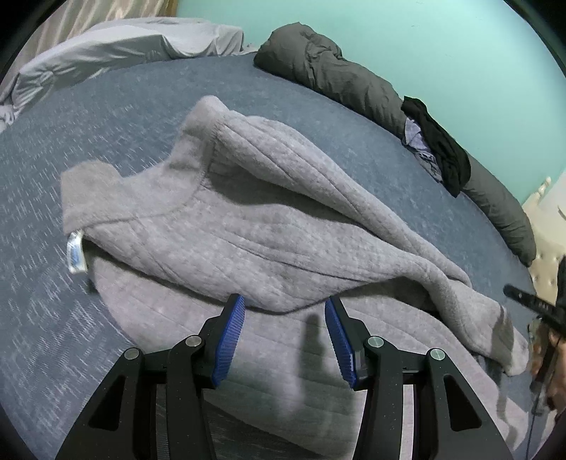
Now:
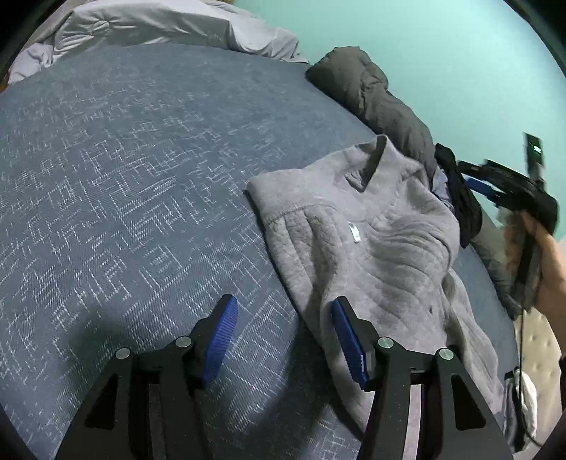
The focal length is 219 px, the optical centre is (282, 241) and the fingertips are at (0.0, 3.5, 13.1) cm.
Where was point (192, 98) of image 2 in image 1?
[115, 114]
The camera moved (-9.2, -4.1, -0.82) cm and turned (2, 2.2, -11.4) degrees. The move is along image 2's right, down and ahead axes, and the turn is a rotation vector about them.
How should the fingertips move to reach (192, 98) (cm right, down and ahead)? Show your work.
Match in image 1: (115, 114)
Lens distortion: too large to triangulate
Estimated depth ≈ 20.5 cm
Right of the camera ≈ -10.9 cm
Down from the camera ≈ -17.2 cm
From the fingertips = (right, down, depth) − fingertips = (-10.9, -17.2, 20.5) − (0.0, 3.5, 13.1) = (-10.9, -20.7, 7.4) cm
Between the fingers? no
